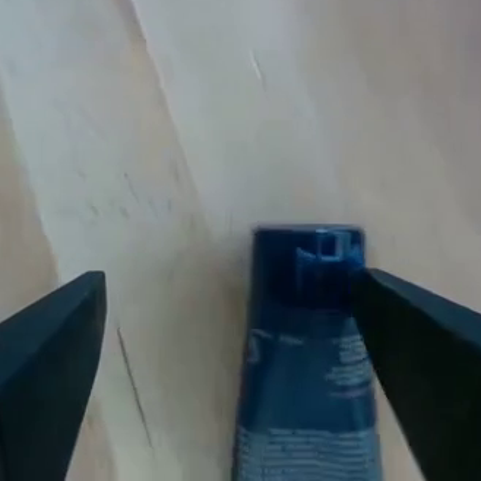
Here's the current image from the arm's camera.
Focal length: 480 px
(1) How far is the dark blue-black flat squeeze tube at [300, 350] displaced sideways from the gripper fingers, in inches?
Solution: 0.5 in to the right.
